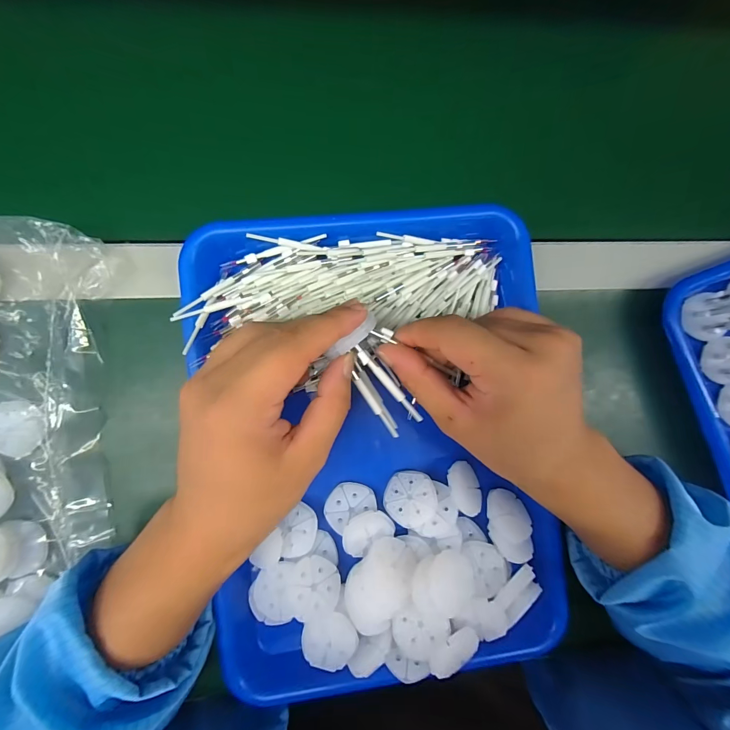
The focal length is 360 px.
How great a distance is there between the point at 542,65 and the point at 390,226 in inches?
21.36

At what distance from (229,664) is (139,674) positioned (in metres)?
0.06

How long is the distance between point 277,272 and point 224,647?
10.17 inches

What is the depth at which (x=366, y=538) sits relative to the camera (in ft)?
0.85

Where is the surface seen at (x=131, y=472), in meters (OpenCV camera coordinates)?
(-0.176, 0.081, 0.274)

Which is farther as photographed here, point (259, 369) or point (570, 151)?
point (570, 151)

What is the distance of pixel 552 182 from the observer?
61.9 centimetres

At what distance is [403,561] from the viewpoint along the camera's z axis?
25.0cm

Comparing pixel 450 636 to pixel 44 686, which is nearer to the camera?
pixel 44 686

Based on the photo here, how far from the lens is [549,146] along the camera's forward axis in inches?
24.13

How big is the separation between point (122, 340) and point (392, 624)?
11.07 inches

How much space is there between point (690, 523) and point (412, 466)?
0.554 ft

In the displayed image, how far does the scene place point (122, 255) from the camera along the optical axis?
26.7cm

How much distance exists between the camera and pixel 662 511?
22.2 cm

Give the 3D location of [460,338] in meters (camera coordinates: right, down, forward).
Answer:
(0.050, -0.014, 0.190)

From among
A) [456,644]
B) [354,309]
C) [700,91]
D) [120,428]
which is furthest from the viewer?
[700,91]

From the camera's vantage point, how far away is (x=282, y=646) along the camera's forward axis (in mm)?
266

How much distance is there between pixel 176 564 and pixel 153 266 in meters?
0.21

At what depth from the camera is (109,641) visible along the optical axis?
0.19 meters

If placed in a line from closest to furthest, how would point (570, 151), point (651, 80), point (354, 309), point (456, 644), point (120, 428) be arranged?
point (354, 309)
point (456, 644)
point (120, 428)
point (651, 80)
point (570, 151)

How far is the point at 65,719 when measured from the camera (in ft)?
0.58

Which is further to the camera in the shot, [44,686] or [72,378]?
[72,378]

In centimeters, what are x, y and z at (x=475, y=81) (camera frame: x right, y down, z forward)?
(18.9, -48.5, 62.3)
